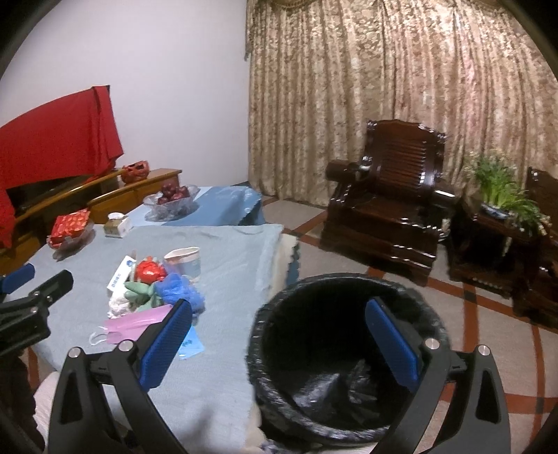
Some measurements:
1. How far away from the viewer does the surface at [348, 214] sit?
1.311 m.
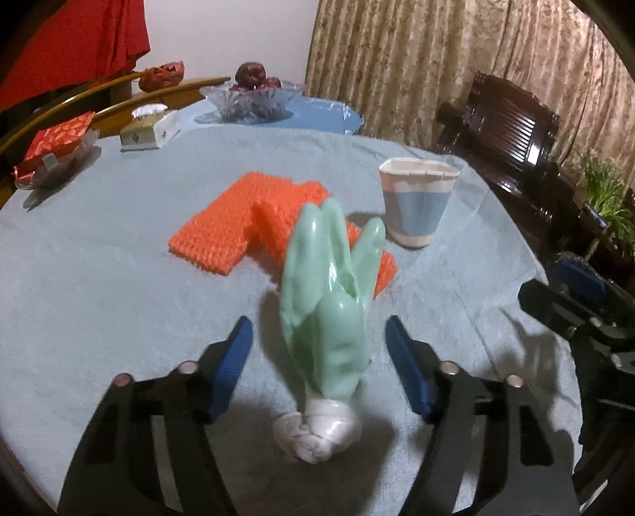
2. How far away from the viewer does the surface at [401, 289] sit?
0.190 m.
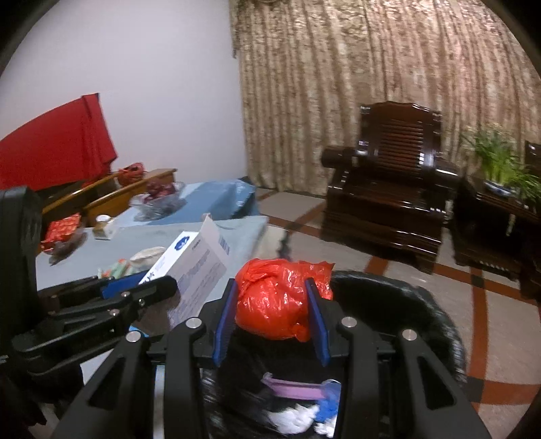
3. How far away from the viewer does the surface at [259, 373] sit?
0.292 m.
